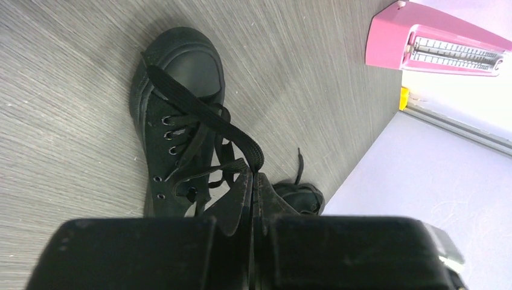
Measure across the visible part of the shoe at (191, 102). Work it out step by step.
Real span ≈ 16.7 cm
Opposite edges: (182, 27), (205, 203)
Span in the image = √((205 − 182)² + (203 − 27)²) = 177 px
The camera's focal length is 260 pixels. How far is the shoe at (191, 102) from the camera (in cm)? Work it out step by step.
Depth = focal length × real span ÷ span in the image = 260 × 16.7 ÷ 177 = 24.5 cm
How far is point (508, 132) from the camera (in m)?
0.659
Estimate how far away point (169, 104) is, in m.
0.217
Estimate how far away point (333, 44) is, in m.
0.408
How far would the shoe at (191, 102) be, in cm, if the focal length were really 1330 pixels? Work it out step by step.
Depth = focal length × real span ÷ span in the image = 1330 × 16.7 ÷ 177 = 125.5 cm
